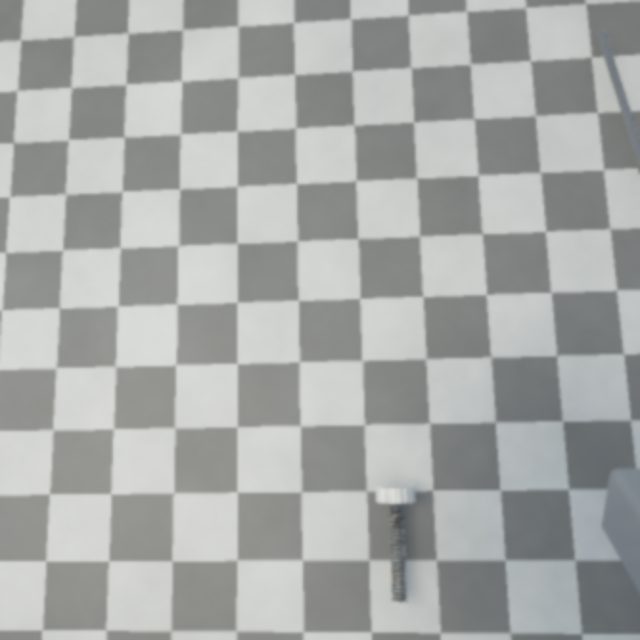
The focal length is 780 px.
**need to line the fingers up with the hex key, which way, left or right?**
right

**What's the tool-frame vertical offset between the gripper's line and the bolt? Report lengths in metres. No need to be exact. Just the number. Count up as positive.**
-0.18

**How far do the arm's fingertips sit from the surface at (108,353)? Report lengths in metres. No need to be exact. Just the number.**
0.33

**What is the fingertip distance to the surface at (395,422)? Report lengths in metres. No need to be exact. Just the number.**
0.30

